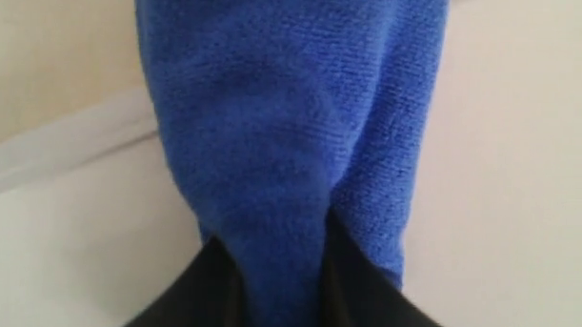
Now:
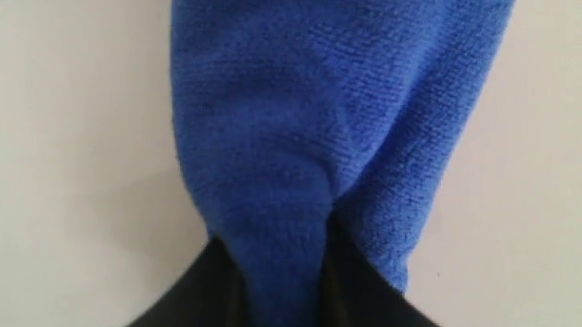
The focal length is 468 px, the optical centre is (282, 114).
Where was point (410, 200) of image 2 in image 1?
moved
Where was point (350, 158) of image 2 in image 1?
moved
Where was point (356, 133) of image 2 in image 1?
moved
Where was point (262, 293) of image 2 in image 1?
moved
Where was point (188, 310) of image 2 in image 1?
on the gripper
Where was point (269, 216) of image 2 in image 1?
moved
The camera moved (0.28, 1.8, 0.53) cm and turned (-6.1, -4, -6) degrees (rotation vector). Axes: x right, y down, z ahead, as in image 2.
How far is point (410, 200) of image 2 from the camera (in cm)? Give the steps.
Same point in image 1: it moved, so can't triangulate
Estimated depth ≈ 11.7 cm
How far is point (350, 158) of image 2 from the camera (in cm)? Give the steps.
Same point in image 1: it moved, so can't triangulate
Estimated depth ≈ 10.1 cm
